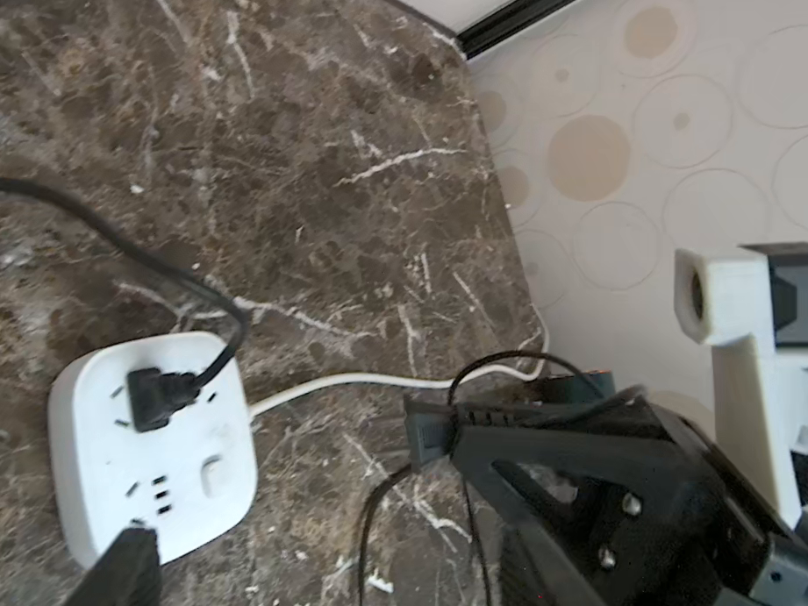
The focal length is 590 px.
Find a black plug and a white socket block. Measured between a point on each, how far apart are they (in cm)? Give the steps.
Black plug: pixel (160, 392), depth ~ 28.5 cm
White socket block: pixel (172, 480), depth ~ 28.6 cm
Offset in the image plane ~ 4.0 cm
Depth offset = 28.6 - 28.5 = 0.1 cm
Total distance = sqrt(offset in the image plane**2 + depth offset**2) = sqrt(4.0**2 + 0.1**2) = 4.0 cm
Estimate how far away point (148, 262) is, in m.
0.345
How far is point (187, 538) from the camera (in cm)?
28.3
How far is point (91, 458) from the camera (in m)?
0.261
